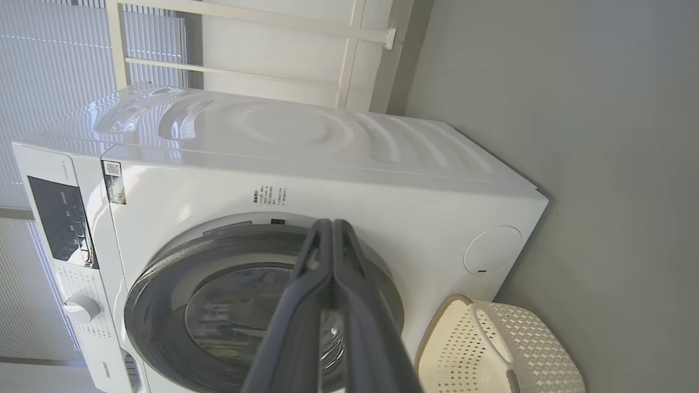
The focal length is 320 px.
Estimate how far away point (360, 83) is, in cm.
114.1
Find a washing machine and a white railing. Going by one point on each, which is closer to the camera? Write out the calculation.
Washing machine: at (183, 179), depth ≈ 42.1 cm
White railing: at (353, 32), depth ≈ 104.7 cm
Depths: 42.1 < 104.7
Closer: washing machine
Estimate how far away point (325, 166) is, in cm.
47.1
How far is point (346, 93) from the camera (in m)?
1.11
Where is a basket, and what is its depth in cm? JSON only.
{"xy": [468, 370], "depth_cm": 63.1}
